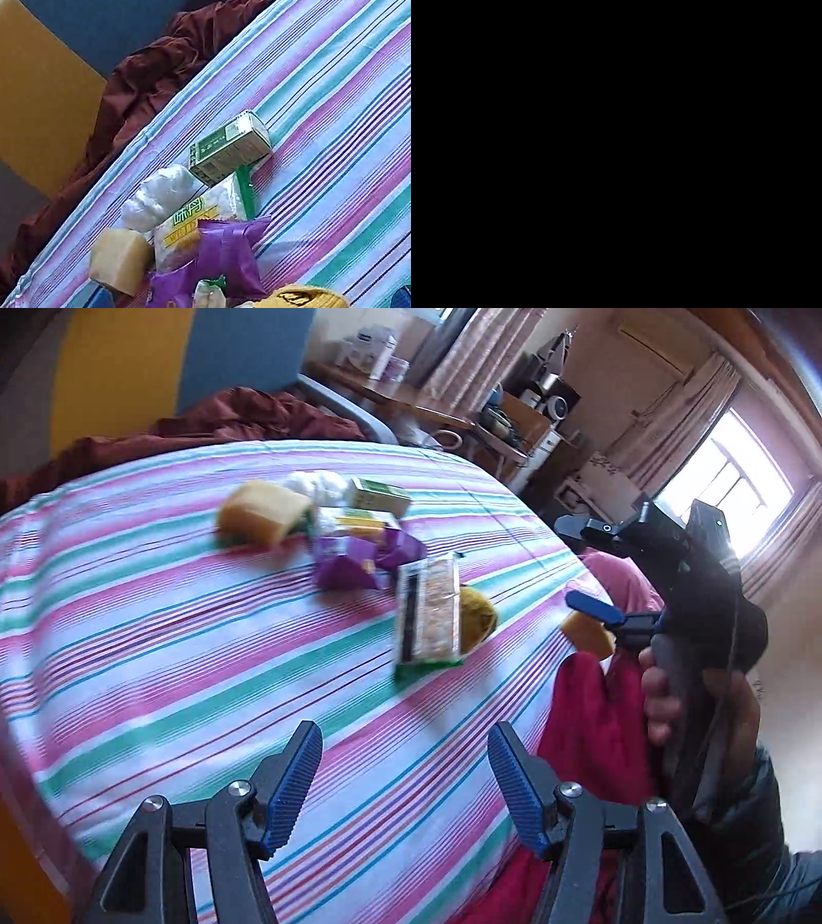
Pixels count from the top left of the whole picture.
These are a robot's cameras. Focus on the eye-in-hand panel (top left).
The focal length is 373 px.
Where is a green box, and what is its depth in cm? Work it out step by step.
Pixel: (231, 147)
Opposite edges: (191, 173), (265, 128)
Apparent size = √((265 − 191)² + (173 − 128)²) = 87 px
Physical size ≈ 7.6 cm
Distance from the camera = focal length × physical size ÷ apparent size = 373 × 7.6 ÷ 87 = 32.6 cm
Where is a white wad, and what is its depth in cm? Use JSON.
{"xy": [159, 196], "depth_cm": 33.7}
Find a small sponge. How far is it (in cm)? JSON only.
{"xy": [120, 262], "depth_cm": 31.2}
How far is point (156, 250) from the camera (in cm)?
31.4
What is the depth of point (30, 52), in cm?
81.1
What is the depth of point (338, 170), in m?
0.27
